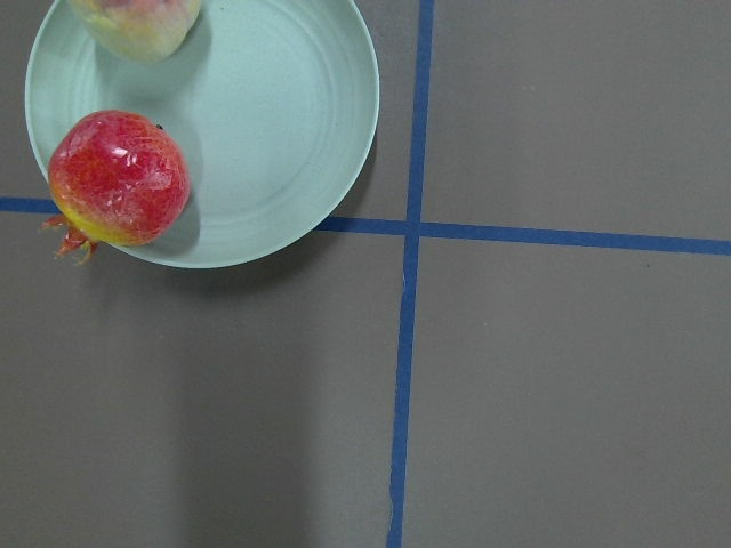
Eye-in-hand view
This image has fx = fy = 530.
how far away is the spot at [272, 57] from the camera in this shot
Answer in metres. No need to be exact.
Answer: Somewhere near 0.37 m.
Estimate the distance between the camera and the spot at [569, 285]. Answer in metres. No need to be exact.
Answer: Looks like 0.37 m.
Given 0.73 m, is the spot at [201, 49] nearer the camera than that?
Answer: Yes
